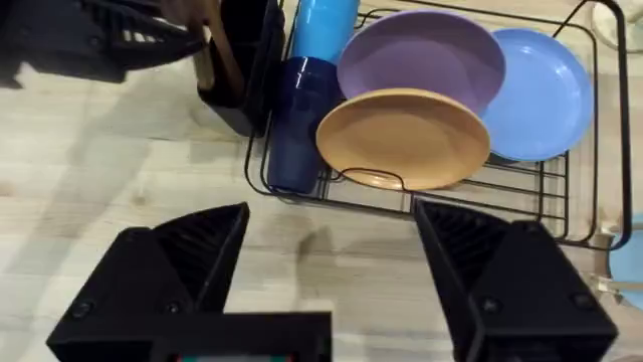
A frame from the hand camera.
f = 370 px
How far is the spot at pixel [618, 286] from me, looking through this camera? 42.7 cm
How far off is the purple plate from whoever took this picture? 39.5 cm
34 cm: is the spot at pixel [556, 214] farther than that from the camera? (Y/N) Y
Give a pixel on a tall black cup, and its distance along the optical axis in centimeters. [246, 60], 40.7 cm
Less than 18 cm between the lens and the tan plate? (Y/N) N
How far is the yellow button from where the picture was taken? I can't spot any yellow button.
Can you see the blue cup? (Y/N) Y
